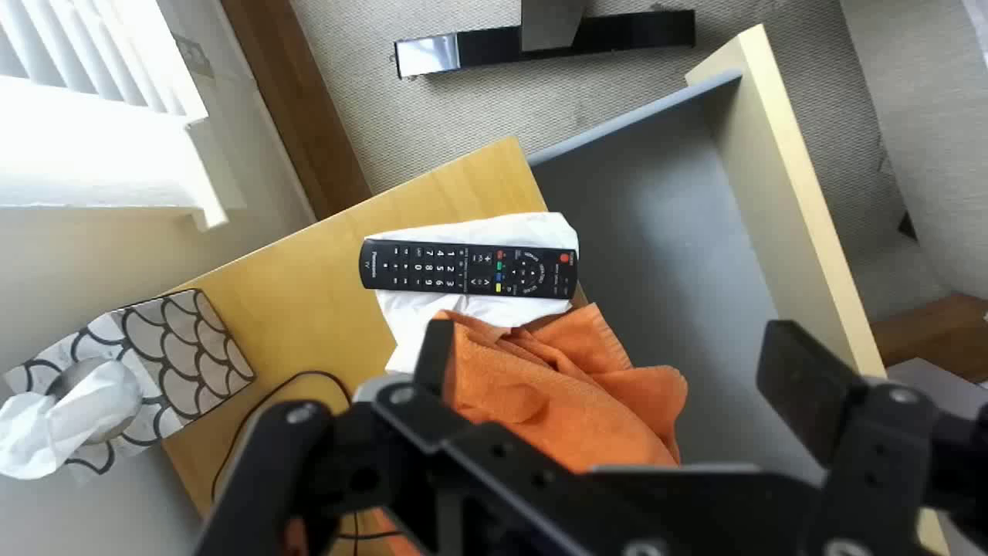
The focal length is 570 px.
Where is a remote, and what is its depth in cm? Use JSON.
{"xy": [403, 265], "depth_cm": 55.9}
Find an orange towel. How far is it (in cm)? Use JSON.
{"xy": [546, 379], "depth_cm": 46.1}
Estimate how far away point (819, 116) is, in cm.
127.9
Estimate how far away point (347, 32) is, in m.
1.31
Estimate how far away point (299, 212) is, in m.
1.30
